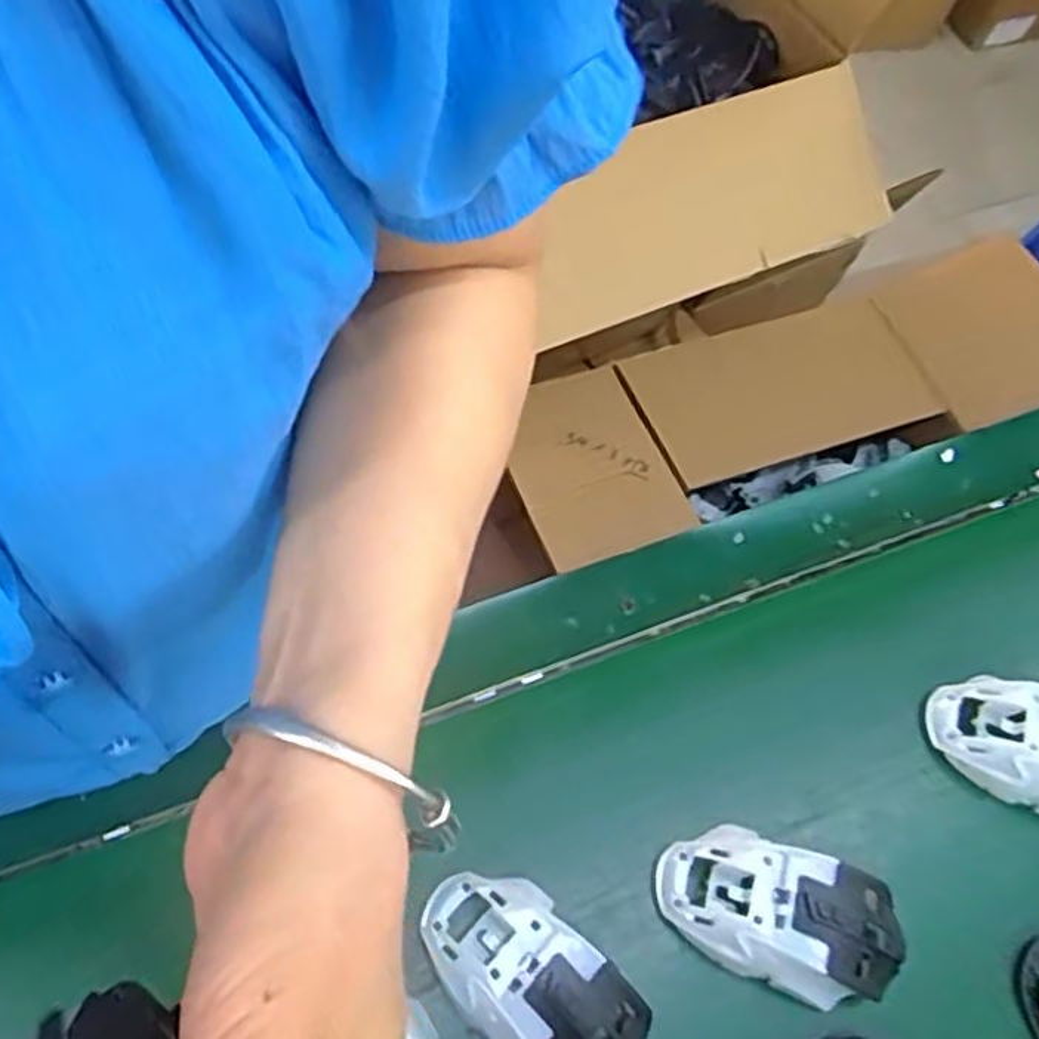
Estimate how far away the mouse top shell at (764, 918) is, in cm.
44.6
